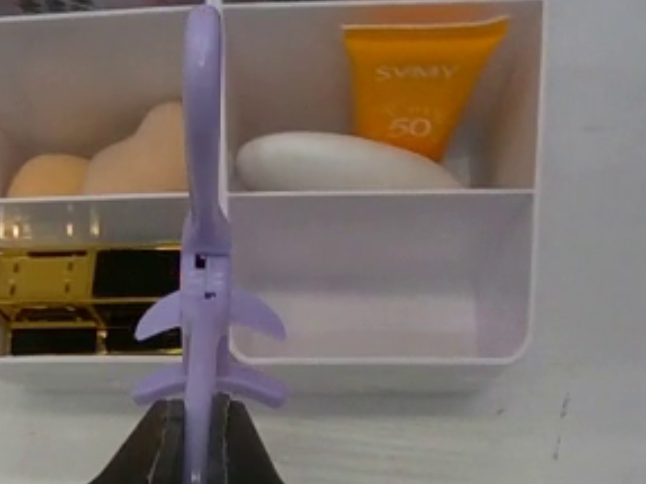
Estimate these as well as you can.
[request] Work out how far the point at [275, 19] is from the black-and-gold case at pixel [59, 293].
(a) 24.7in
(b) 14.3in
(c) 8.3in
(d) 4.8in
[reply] d
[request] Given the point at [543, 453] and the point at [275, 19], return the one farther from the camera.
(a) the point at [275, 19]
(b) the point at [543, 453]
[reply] b
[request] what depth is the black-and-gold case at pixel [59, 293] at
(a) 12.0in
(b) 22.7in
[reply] a
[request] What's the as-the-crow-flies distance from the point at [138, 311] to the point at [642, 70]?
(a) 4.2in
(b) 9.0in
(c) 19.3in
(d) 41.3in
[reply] b
